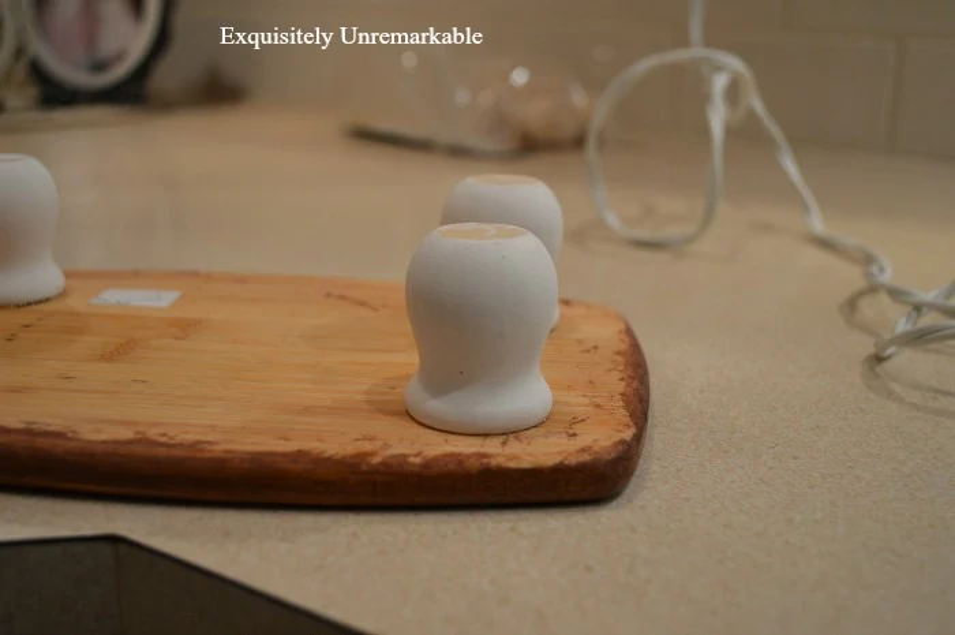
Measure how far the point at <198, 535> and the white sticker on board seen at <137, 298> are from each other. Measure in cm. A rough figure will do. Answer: 16 centimetres.
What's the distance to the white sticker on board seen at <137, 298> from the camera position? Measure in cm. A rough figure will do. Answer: 53 centimetres.
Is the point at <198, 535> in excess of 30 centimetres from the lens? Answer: Yes.
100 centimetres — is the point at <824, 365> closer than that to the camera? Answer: Yes.
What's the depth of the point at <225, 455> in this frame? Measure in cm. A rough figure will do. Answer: 40 centimetres.
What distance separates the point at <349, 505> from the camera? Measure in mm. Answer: 404 millimetres.
